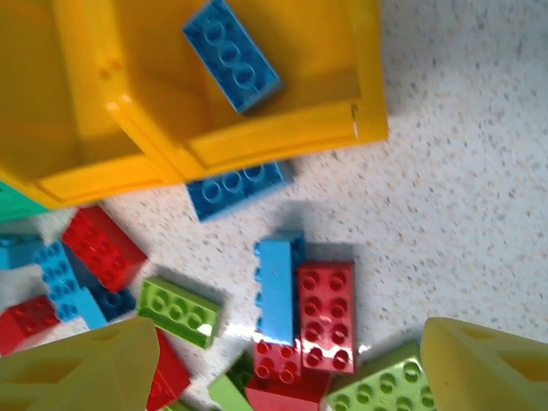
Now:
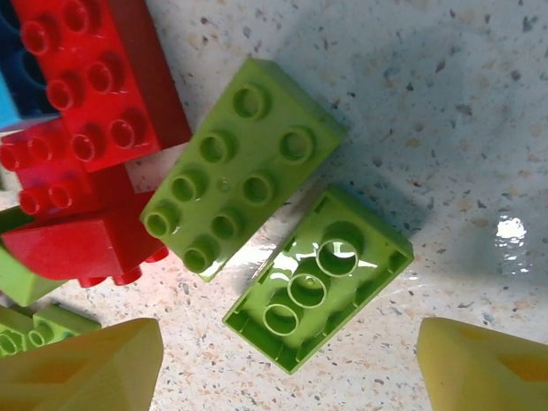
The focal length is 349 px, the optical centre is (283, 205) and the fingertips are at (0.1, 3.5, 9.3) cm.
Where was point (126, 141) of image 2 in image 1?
[340, 367]
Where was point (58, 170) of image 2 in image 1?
[287, 360]
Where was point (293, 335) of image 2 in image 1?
out of view
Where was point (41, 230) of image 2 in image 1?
[277, 397]
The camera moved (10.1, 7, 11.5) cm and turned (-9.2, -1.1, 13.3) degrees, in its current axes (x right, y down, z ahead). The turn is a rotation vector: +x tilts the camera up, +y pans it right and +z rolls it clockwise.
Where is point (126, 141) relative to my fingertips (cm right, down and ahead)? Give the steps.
Match in image 1: (340, 367)
Lens distortion: small
Corrected for the turn = (340, 367) rotated by (9.2, 1.1, -13.3) degrees = (371, 287)
Parallax in x = 371 - 126 = 245 px
Pixels from centre = 371 - 283 = 88 px
Depth = (focal length × move right - pixels from centre × move ahead) / parallax = (349 × 10.1 - 88 × 11.5) / 245 = (3524.9 - 1012) / 245 = 2512.9 / 245 = 10.3 cm
Right of the camera = (x - centre x) × depth / focal length = (126 - 283) × 10.3 / 349 = -4.6 cm
Down from the camera = (y - centre y) × depth / focal length = (141 - 205) × 10.3 / 349 = -1.9 cm
Offset = (right, down, depth) - fingertips = (-4.6, -1.9, 10.3) - (0.1, 3.5, 9.3) = (-4.7, -5.4, 1.0) cm
Between the fingers? no
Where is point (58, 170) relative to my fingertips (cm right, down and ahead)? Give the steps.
Match in image 1: (287, 360)
Lens distortion: small
Corrected for the turn = (287, 360) rotated by (9.2, 1.1, -13.3) degrees = (321, 292)
Parallax in x = 321 - 58 = 263 px
Pixels from centre = 321 - 283 = 38 px
Depth = (focal length × move right - pixels from centre × move ahead) / parallax = (349 × 10.1 - 38 × 11.5) / 263 = (3524.9 - 437) / 263 = 3087.9 / 263 = 11.7 cm
Right of the camera ≈ -7.7 cm
Down from the camera ≈ -1.2 cm
Offset = (right, down, depth) - fingertips = (-7.7, -1.2, 11.7) - (0.1, 3.5, 9.3) = (-7.8, -4.7, 2.4) cm
Between the fingers? no
